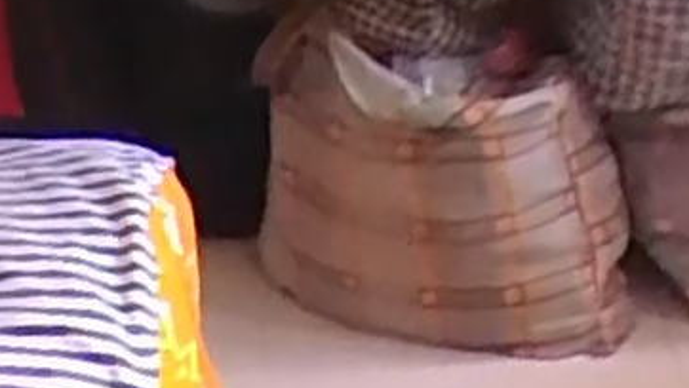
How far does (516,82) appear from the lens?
1.709 meters

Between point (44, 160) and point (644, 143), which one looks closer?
point (44, 160)

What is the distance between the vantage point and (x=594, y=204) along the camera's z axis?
5.485 ft

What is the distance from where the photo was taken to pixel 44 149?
1160 millimetres

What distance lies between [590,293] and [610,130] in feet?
0.621

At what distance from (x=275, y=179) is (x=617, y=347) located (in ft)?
1.431

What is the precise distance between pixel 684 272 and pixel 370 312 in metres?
0.368

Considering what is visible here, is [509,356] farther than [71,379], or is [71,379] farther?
[509,356]

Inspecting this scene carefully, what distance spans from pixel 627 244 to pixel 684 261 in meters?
0.088

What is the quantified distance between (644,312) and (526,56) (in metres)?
0.326

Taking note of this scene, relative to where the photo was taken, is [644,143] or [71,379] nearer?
[71,379]

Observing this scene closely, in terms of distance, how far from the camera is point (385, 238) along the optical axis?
1.685m

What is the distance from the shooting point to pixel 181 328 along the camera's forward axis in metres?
1.059

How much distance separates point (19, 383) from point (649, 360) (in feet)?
3.114

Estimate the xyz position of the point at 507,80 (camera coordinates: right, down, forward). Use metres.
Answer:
(0.192, -0.134, 1.723)

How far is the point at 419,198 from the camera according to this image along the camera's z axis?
1.579 meters

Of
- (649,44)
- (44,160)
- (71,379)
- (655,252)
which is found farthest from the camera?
(655,252)

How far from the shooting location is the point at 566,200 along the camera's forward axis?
1.655m

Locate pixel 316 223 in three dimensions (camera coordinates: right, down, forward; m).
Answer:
(-0.032, 0.034, 1.691)

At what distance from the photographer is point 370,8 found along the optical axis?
1.626 metres

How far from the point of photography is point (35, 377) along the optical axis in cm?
92.4

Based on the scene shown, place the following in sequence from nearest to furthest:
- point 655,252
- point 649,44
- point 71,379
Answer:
point 71,379 < point 649,44 < point 655,252

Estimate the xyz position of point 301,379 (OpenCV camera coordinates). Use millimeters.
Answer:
(-48, 203, 1606)
